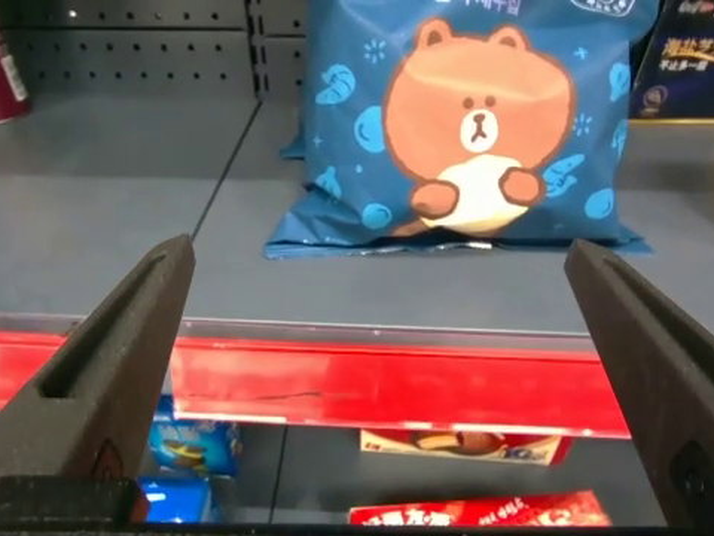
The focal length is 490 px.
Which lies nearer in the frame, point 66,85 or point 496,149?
point 496,149

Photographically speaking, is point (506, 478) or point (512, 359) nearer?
point (512, 359)

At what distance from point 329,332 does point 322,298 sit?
0.075ft

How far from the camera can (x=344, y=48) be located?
23.7 centimetres

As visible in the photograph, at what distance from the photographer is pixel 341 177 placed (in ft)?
0.837

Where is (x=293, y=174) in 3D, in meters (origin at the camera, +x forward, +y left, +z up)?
(0.347, 0.045, 0.066)

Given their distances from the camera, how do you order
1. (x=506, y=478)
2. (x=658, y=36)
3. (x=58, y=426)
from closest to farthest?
(x=58, y=426) → (x=658, y=36) → (x=506, y=478)

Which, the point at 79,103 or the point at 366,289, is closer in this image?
the point at 366,289

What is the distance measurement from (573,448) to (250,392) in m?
0.567

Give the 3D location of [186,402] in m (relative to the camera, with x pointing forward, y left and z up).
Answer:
(0.237, 0.083, -0.066)

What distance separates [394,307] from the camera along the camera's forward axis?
24.4cm

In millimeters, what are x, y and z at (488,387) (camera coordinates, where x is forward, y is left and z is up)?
(232, -63, -57)

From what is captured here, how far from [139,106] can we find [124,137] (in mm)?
64

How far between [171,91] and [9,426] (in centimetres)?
45.1

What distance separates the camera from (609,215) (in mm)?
261

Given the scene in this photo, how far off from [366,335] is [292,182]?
0.493ft

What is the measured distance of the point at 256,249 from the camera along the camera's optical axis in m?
0.279

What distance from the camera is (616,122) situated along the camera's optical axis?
243mm

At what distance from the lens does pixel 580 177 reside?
247mm

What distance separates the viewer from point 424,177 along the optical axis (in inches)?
9.93

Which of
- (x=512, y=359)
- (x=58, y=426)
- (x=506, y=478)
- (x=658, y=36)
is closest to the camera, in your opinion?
(x=58, y=426)

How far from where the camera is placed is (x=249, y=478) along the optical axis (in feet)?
1.999

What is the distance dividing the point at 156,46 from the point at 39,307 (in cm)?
29.1
